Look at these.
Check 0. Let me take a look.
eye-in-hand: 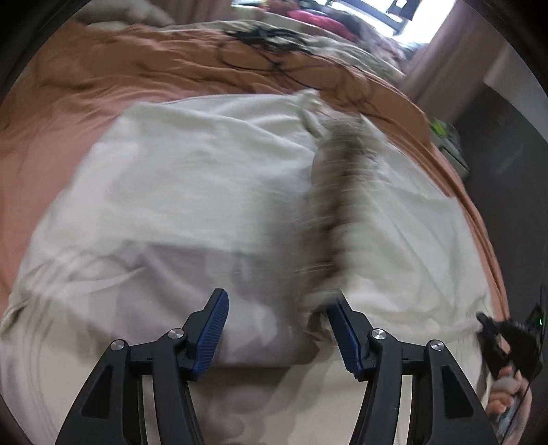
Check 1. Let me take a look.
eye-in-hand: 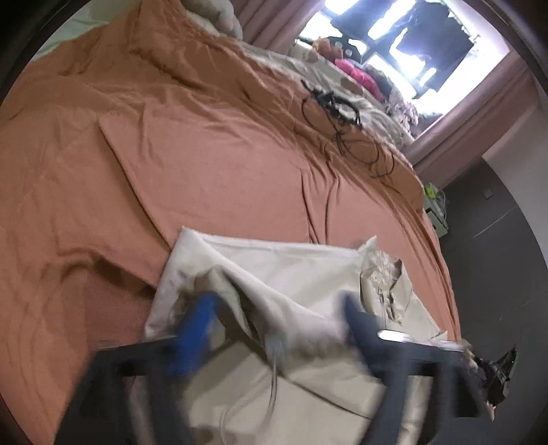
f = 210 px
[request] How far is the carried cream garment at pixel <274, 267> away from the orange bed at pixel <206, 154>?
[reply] 0.202 meters
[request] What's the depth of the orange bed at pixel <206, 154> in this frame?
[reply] 0.293 meters
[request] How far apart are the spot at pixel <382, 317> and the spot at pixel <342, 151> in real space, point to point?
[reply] 0.467 meters
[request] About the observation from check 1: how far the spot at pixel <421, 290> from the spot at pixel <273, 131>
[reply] 0.545 meters
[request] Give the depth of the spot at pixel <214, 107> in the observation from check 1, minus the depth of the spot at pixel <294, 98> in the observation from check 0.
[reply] 0.085 meters
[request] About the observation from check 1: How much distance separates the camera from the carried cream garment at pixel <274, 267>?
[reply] 0.227 meters
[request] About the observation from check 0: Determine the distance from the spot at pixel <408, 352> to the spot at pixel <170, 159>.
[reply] 0.229 meters
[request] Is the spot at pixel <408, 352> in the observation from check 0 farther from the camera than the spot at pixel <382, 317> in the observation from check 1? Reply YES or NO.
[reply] NO
